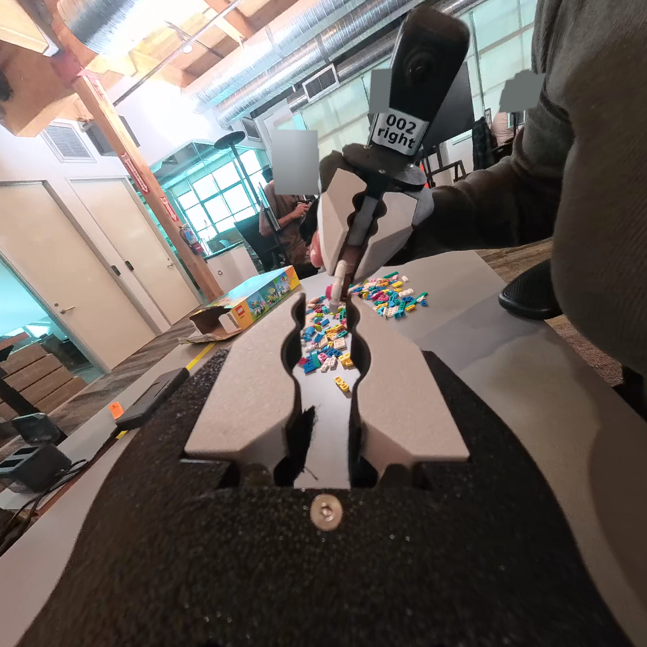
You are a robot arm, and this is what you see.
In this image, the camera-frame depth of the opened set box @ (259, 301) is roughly 68.4 centimeters.
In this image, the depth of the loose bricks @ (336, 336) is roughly 42.6 centimeters.
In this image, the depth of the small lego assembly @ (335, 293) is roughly 14.1 centimeters.
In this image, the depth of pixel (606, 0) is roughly 13.7 centimeters.
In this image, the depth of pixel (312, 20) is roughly 353.9 centimeters.
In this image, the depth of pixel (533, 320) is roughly 28.8 centimeters.
